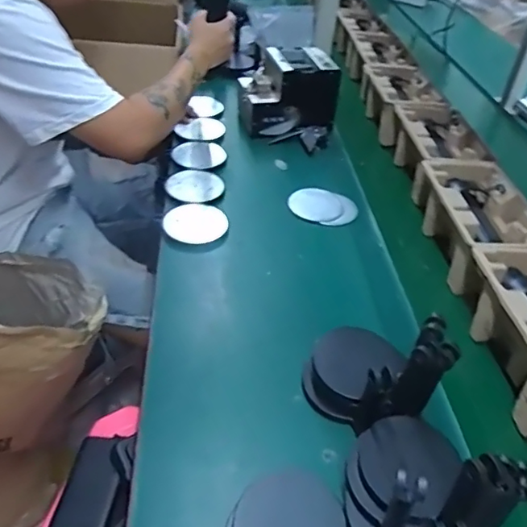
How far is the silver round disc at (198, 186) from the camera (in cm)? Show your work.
Opposite edges: (164, 186), (225, 186)
Real size ≈ 10.3 cm
Size in the image = 225 − 164 = 61 px
Focal length ≈ 510 px
Depth = focal length × real size / size in the image = 510 × 10.3 / 61 = 86.1 cm
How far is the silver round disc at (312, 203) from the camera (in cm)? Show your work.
Opposite edges: (287, 201), (344, 210)
Real size ≈ 9.9 cm
Size in the image = √((344 − 287)² + (210 − 201)²) = 58 px
Depth = focal length × real size / size in the image = 510 × 9.9 / 58 = 87.1 cm
